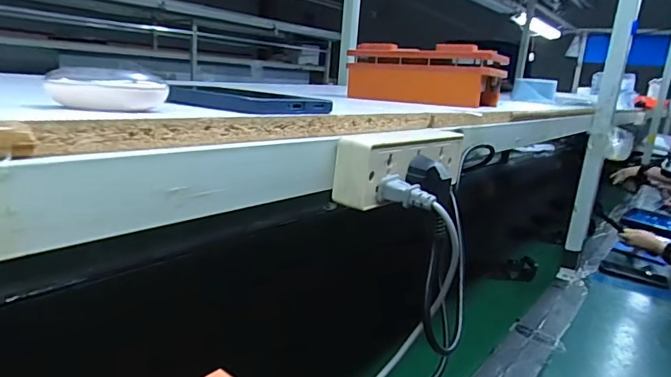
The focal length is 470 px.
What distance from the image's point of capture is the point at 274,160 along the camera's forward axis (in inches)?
11.92

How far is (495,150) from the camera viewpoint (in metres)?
0.61

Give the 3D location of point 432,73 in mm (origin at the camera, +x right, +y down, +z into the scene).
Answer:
(156, -187, 754)

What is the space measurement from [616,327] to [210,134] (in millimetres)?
1143

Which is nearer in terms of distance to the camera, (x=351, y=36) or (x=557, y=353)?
(x=557, y=353)

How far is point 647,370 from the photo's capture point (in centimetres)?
89.6

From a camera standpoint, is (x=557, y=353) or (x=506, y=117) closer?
(x=506, y=117)

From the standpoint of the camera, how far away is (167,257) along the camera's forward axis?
1.20 metres

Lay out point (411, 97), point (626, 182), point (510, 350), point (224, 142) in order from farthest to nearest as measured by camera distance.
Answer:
1. point (626, 182)
2. point (510, 350)
3. point (411, 97)
4. point (224, 142)

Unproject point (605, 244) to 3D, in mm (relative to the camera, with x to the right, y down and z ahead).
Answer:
(985, 205, 1702)

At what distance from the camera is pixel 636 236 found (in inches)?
58.21

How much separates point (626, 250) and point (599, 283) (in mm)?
348

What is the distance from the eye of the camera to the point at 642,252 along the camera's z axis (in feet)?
4.78

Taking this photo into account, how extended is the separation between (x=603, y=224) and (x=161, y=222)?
1.86 meters

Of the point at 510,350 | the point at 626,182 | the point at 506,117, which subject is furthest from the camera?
the point at 626,182

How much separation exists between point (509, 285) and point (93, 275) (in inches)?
38.60

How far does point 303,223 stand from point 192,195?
1.49 meters

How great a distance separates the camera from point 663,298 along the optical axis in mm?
1255

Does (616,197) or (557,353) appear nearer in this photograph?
(557,353)

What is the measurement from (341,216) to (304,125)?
147.2cm

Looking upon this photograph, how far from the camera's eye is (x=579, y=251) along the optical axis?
1294 millimetres

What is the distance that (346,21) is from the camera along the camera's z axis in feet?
5.48

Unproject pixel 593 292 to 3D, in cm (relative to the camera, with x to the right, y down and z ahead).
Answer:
(68.1, 27.4, 123.2)
